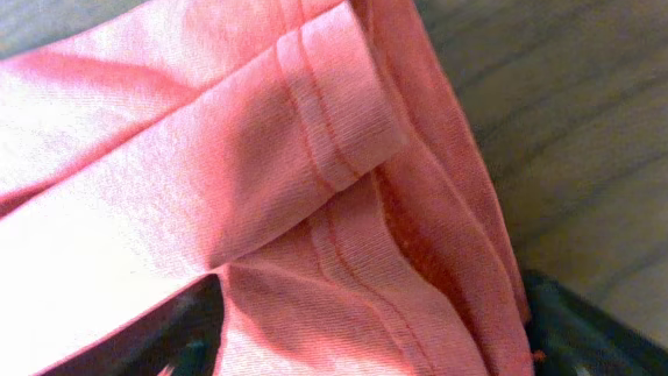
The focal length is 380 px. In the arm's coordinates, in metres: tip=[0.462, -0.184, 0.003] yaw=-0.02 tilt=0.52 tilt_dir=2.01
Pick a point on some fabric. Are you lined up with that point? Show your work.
Fabric: at (236, 141)
Spot straight below the gripper: (368, 303)
Offset right in the picture ≈ -0.031 m
Offset up in the picture ≈ 0.040 m
Picture right, in the arm's axes = (cos(yaw), sin(yaw)) = (cos(-0.02), sin(-0.02)) = (1.000, -0.020)
Picture up, in the arm's axes = (-sin(yaw), cos(yaw)) = (0.020, 1.000)
Move = offset right * picture right + offset up * picture up = -0.031 * (1.000, -0.020) + 0.040 * (0.020, 1.000) = (-0.030, 0.041) m
New position = tip + move = (0.462, -0.184) + (-0.030, 0.041) = (0.432, -0.143) m
Distance to move = sqrt((-0.030)^2 + 0.041^2) = 0.051 m
Lined up (within 0.02 m)? 0.051 >= 0.02, so no
